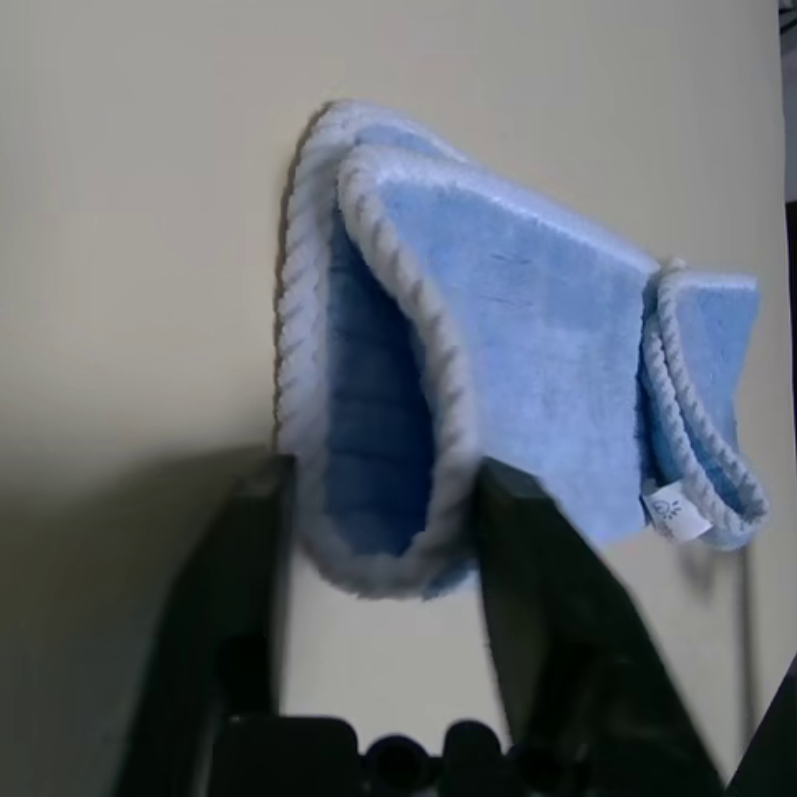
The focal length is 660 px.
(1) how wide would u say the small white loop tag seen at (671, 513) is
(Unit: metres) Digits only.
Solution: 0.016
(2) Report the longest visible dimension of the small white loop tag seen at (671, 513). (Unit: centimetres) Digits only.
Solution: 2.4
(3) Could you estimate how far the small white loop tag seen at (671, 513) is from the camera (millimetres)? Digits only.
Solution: 247
